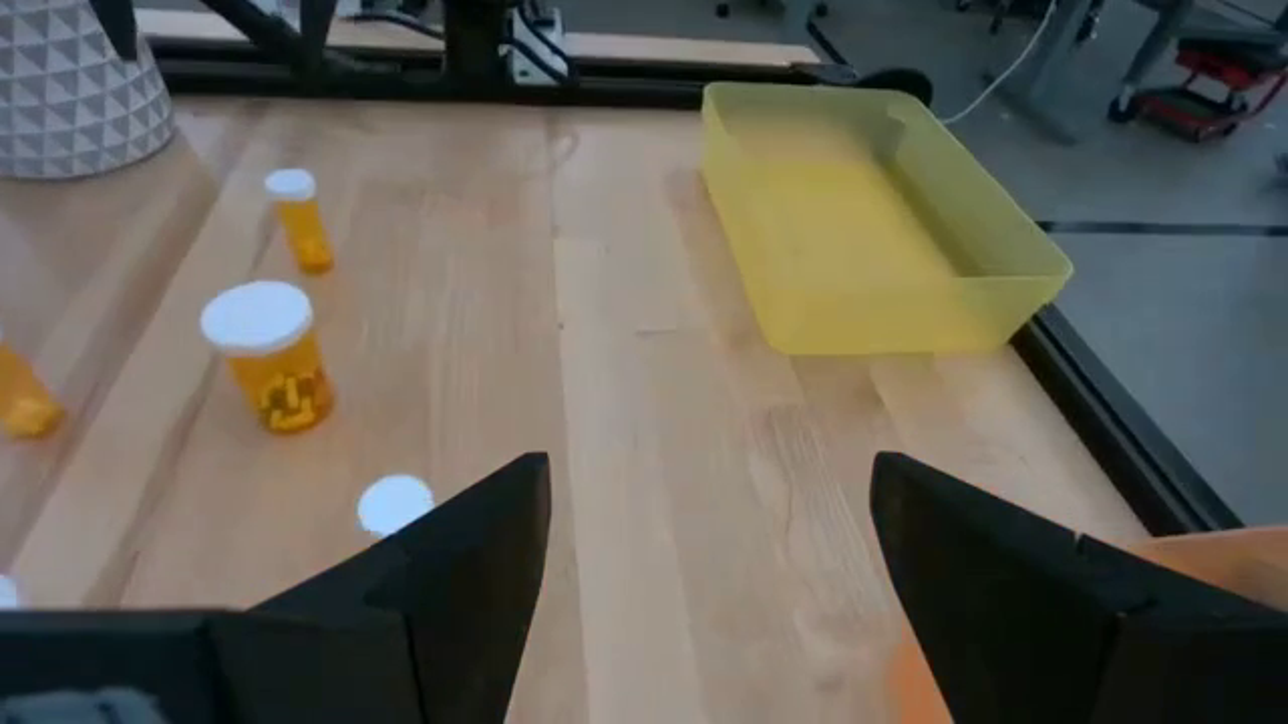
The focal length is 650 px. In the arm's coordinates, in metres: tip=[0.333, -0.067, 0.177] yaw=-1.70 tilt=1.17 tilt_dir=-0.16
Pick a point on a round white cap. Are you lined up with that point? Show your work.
Round white cap: at (256, 318)
Where the gripper would land if lowered vertically: below the image
Gap right in the image: about -0.177 m
Gap up in the image: about 0.158 m
Image right, in the arm's axes = (cos(yaw), sin(yaw)) = (cos(-1.70), sin(-1.70)) = (-0.129, -0.992)
Image up, in the arm's axes = (-sin(yaw), cos(yaw)) = (0.992, -0.129)
Move = gap right * image right + gap up * image up = -0.177 * (-0.129, -0.992) + 0.158 * (0.992, -0.129) = (0.180, 0.155) m
Goal = tip + move = (0.333, -0.067) + (0.180, 0.155) = (0.513, 0.088) m
Distance to move = sqrt(0.180^2 + 0.155^2) = 0.238 m
Lined up (within 0.02 m)? 0.238 >= 0.02, so no
